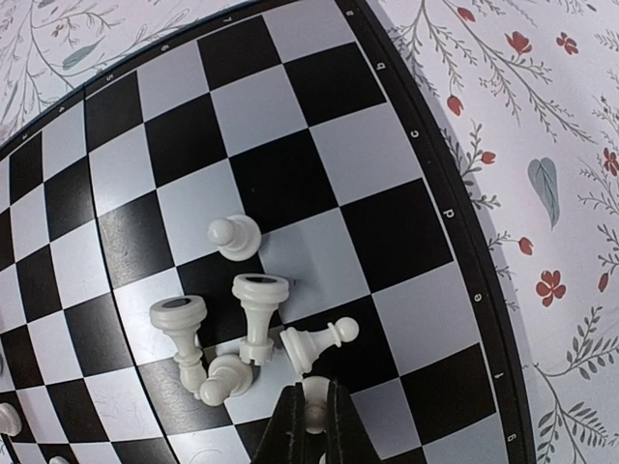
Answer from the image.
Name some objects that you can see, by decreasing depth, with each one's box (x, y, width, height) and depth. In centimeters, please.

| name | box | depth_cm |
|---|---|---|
| black and white chessboard | [0, 0, 528, 464] | 11.7 |
| white chess rook | [150, 296, 57, 103] | 9.4 |

